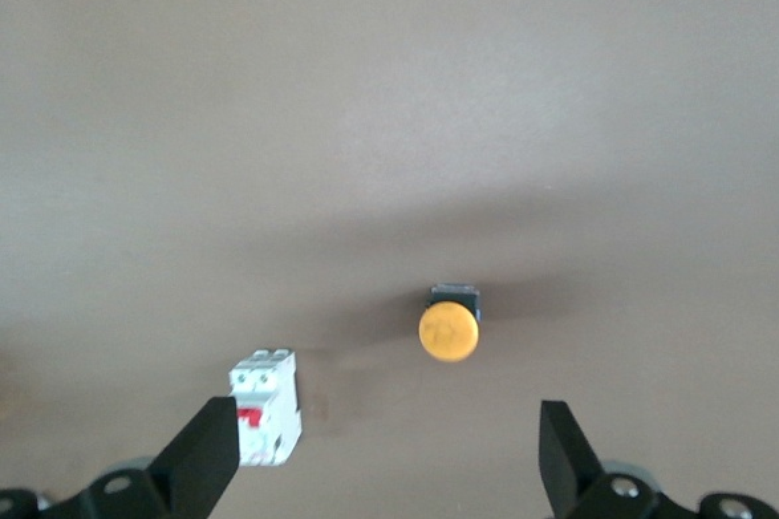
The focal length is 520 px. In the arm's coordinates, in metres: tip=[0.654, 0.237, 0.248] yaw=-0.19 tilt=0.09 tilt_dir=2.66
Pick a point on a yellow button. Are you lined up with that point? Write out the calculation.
Yellow button: pixel (446, 327)
Going straight down, the gripper lands at: (439, 272)
Offset right in the image ≈ 0.009 m
Offset up in the image ≈ -0.023 m
Image right, in the arm's axes = (cos(yaw), sin(yaw)) = (cos(-0.19), sin(-0.19)) = (0.982, -0.189)
Image up, in the arm's axes = (-sin(yaw), cos(yaw)) = (0.189, 0.982)
Move = offset right × image right + offset up × image up = 0.009 × (0.982, -0.189) + (-0.023) × (0.189, 0.982) = (0.004, -0.024) m
Target = tip + move = (0.654, 0.237) + (0.004, -0.024) = (0.658, 0.213) m
Distance to move = √(0.004² + (-0.024)²) = 0.024 m
Lined up (within 0.02 m)? 0.024 ≥ 0.02, so no
